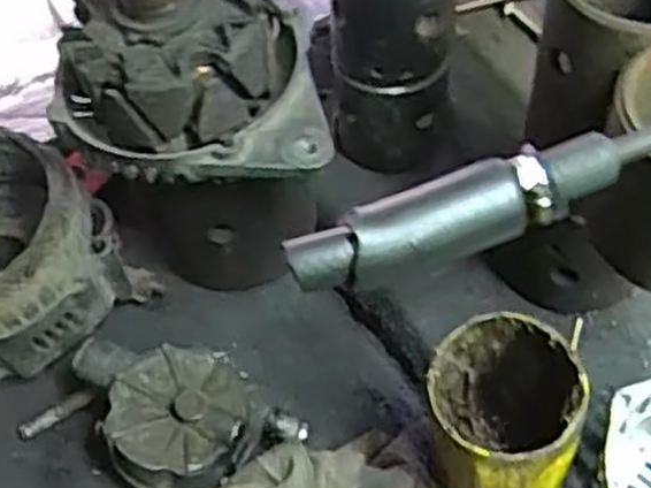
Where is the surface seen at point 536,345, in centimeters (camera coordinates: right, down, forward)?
(11.5, 5.5, 48.3)

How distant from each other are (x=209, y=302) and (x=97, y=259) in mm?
90

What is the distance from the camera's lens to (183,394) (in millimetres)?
496

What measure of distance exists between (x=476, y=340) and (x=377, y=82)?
7.81 inches

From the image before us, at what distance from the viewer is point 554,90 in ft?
1.45

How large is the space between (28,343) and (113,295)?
2.51 inches

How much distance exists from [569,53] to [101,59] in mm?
234

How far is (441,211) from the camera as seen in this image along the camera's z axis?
1.058ft

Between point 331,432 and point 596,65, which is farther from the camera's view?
point 331,432

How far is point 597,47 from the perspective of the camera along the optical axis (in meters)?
0.40

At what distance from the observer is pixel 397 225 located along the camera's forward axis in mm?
319

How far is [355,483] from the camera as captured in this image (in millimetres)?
458

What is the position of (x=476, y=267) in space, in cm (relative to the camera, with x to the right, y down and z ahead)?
(9.7, 1.5, 56.9)

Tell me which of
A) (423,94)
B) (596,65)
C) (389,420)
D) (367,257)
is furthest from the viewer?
(423,94)

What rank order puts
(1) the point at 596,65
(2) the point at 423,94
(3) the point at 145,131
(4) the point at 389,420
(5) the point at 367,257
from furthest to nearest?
1. (2) the point at 423,94
2. (4) the point at 389,420
3. (3) the point at 145,131
4. (1) the point at 596,65
5. (5) the point at 367,257

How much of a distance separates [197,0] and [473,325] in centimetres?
21.4

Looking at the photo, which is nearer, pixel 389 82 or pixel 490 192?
pixel 490 192

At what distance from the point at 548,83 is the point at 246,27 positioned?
0.505 ft

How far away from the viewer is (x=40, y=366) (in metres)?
0.57

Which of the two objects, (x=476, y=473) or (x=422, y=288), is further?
(x=422, y=288)

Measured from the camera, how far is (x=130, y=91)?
0.45 m

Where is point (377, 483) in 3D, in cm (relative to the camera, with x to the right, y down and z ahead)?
(2.7, 12.3, 45.7)

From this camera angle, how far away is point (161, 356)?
0.52 metres
